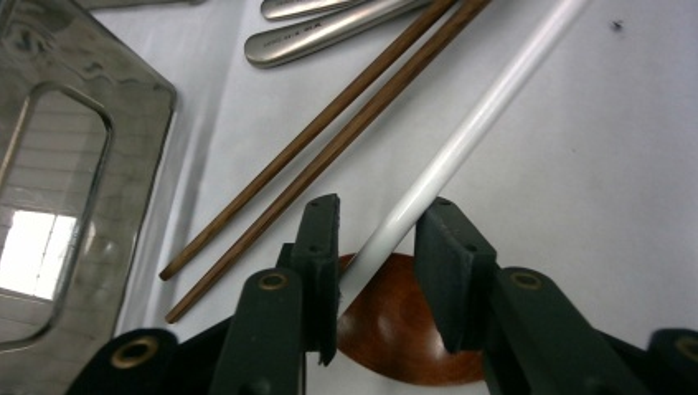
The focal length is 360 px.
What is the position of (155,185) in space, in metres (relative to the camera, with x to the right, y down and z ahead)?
(-0.090, -0.005, 0.165)

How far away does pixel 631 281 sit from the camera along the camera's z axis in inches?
4.81

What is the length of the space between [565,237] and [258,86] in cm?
14.5

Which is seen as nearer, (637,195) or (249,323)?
(249,323)

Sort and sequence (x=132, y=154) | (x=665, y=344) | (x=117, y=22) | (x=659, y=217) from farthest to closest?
(x=117, y=22) → (x=132, y=154) → (x=659, y=217) → (x=665, y=344)

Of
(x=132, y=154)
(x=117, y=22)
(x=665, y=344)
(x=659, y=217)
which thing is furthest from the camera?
(x=117, y=22)

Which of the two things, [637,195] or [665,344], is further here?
[637,195]

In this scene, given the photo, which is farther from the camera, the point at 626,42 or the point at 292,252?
the point at 626,42

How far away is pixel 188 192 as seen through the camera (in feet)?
0.54

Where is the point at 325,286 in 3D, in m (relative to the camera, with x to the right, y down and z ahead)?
(-0.005, 0.018, 0.071)

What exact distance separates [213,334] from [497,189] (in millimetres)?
114

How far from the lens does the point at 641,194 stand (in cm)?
12.8

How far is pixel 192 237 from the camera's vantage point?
0.16 meters

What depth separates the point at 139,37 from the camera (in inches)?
7.55

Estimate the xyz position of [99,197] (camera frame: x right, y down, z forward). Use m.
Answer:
(-0.096, 0.000, 0.137)

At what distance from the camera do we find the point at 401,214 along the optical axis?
91mm

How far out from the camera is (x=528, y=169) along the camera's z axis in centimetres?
13.8

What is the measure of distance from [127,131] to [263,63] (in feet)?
0.22

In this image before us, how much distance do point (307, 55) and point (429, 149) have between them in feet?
0.24

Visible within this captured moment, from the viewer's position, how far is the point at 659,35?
14.1 cm

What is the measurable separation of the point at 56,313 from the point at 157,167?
7.0cm

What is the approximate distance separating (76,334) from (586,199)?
0.20 m

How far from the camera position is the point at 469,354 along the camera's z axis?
11.5 centimetres
